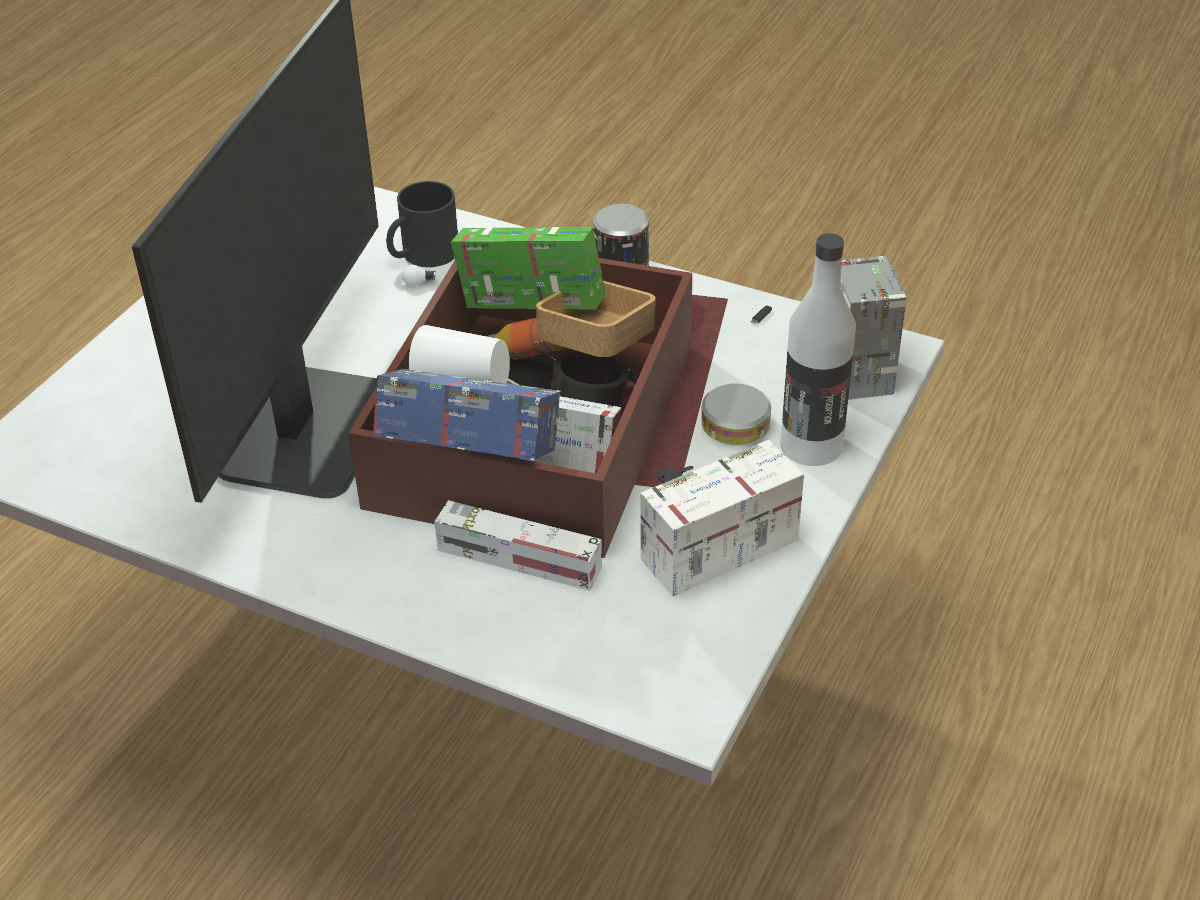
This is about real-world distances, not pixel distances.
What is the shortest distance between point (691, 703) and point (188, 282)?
67.1cm

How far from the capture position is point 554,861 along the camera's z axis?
7.656ft

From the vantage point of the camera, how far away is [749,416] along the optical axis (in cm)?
201.9

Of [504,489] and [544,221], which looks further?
[544,221]

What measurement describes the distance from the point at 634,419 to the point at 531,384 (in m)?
0.236

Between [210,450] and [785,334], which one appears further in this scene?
[785,334]

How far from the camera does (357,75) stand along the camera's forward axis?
2.017 meters

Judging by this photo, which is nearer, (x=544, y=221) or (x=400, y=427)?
(x=400, y=427)

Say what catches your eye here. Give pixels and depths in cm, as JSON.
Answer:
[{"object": "box", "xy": [466, 413], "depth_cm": 183.8}, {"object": "can", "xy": [736, 414], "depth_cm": 202.2}]

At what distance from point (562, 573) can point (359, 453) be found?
0.272m

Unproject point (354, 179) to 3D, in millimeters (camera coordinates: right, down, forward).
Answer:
(-304, -335, 2060)

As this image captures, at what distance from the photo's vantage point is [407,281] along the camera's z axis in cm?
227.2

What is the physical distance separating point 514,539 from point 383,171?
1996 mm

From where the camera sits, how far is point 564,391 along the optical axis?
2.026 metres

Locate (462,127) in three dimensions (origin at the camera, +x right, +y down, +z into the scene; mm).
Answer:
(-315, -738, 3808)

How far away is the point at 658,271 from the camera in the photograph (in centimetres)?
210.0

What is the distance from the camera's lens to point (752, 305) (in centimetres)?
224.3

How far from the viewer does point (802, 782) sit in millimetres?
2427
